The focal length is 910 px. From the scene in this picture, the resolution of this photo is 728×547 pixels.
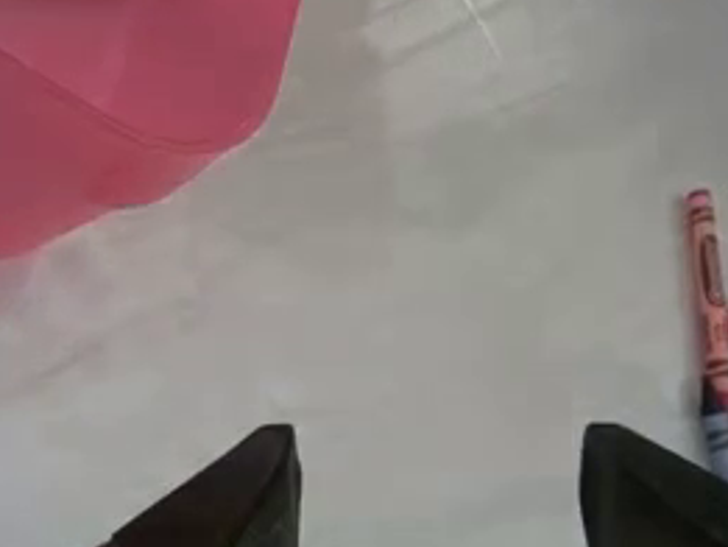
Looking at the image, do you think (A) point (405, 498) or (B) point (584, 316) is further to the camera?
(B) point (584, 316)

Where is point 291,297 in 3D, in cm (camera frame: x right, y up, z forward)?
(-1.6, -0.5, 20.4)

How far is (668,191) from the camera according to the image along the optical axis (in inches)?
12.76

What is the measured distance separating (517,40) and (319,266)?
127mm

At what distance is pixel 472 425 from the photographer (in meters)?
0.223

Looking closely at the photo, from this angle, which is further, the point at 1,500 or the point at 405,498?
the point at 405,498

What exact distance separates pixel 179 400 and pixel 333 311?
46 mm

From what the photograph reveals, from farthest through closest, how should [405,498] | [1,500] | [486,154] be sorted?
[486,154], [405,498], [1,500]

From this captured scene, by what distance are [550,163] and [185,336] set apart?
0.145 m

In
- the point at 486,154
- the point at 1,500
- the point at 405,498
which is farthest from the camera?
the point at 486,154

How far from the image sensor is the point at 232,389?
186 mm

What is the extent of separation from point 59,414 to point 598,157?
203 mm

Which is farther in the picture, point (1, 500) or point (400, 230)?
point (400, 230)

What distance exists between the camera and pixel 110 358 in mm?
173

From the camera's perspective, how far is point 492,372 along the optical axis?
0.234m

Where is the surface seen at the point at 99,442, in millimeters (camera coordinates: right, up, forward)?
(-49, -31, 165)

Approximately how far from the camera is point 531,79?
0.293m

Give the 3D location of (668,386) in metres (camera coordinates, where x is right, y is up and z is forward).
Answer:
(0.095, -0.035, 0.281)

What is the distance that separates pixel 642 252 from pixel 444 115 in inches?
3.48

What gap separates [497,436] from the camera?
0.226 meters

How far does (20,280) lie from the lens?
0.553 feet

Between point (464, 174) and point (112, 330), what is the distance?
11.8 cm

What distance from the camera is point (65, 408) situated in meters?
0.164
